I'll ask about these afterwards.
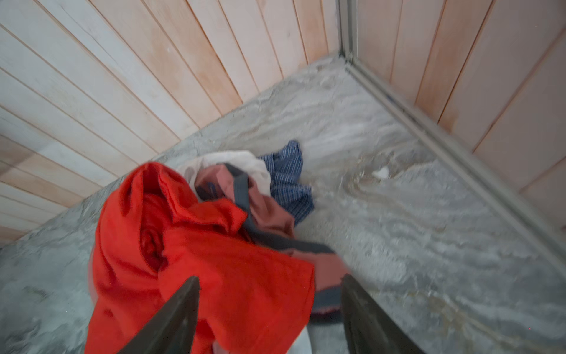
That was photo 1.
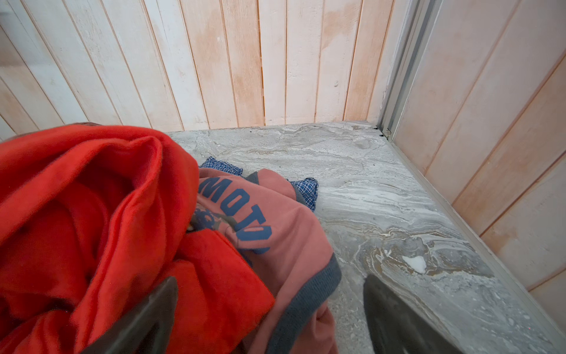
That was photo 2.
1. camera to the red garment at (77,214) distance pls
The camera is 9 cm from the red garment at (77,214).
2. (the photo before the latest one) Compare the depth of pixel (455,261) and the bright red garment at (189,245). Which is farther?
Pixel (455,261), I'd say.
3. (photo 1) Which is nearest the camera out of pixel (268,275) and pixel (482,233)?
Going with pixel (268,275).
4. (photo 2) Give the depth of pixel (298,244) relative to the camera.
I'd say 14 cm.
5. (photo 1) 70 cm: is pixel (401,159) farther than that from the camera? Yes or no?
No
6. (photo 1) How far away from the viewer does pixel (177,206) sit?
19 cm from the camera.
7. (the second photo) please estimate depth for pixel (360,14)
Depth: 36 cm.
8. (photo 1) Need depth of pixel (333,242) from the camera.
Pixel (333,242) sits about 27 cm away.
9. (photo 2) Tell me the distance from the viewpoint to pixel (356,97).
Somewhere near 45 cm.
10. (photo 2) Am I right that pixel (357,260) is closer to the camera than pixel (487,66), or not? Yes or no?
Yes
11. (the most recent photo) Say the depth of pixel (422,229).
It's about 24 cm away.
